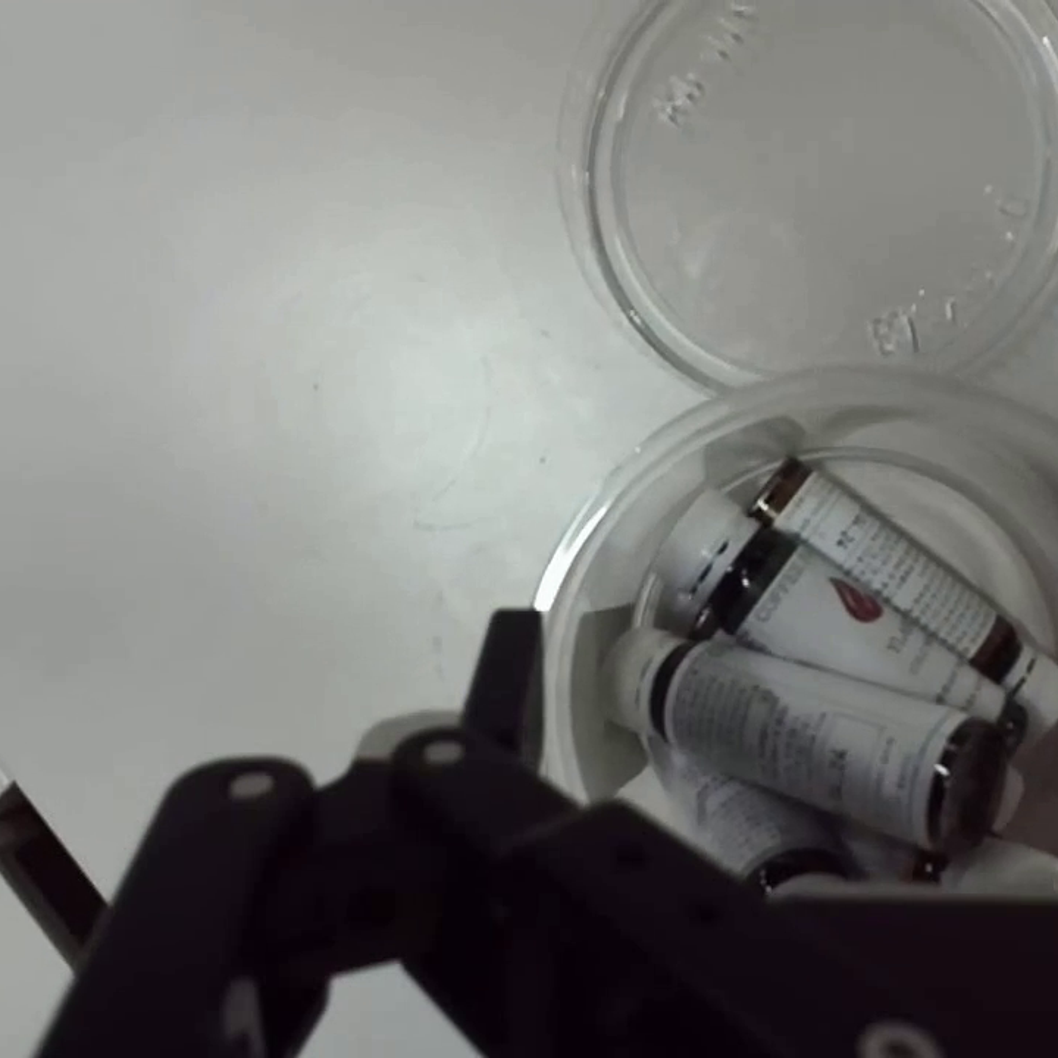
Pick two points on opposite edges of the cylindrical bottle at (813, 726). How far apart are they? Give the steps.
Physical size: about 2.4 cm
Edges: (792, 797), (829, 673)
Size in the image = sqrt((829 - 792)^2 + (797 - 673)^2) = 129 px
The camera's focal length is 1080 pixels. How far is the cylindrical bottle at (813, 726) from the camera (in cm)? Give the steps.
Depth = focal length * physical size / size in the image = 1080 * 2.4 / 129 = 20.1 cm
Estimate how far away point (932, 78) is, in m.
0.251
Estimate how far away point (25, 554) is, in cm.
29.2
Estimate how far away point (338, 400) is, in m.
0.277
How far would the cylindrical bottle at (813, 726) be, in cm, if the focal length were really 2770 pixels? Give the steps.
Depth = focal length * physical size / size in the image = 2770 * 2.4 / 129 = 51.5 cm
